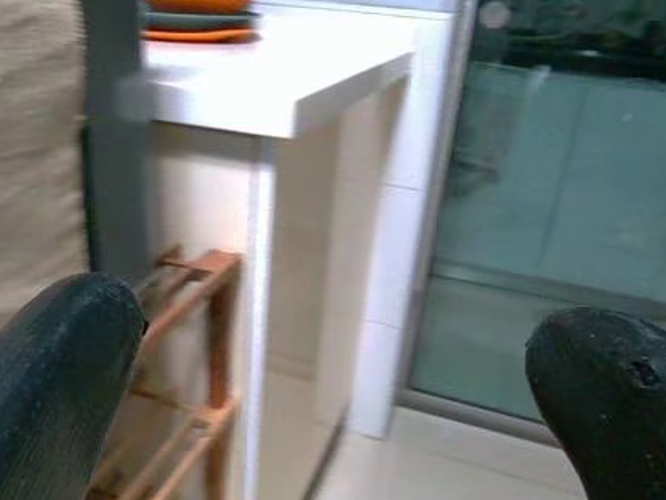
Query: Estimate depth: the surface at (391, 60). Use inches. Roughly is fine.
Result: Estimated at 36 in.
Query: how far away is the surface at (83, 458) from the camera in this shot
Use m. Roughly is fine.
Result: That's 0.08 m.
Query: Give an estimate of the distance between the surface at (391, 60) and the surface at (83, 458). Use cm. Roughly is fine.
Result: They're about 89 cm apart.
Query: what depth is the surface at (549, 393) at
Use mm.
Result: The depth is 98 mm.
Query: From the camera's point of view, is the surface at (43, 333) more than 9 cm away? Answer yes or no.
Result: no
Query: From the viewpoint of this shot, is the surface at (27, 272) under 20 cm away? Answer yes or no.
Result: no
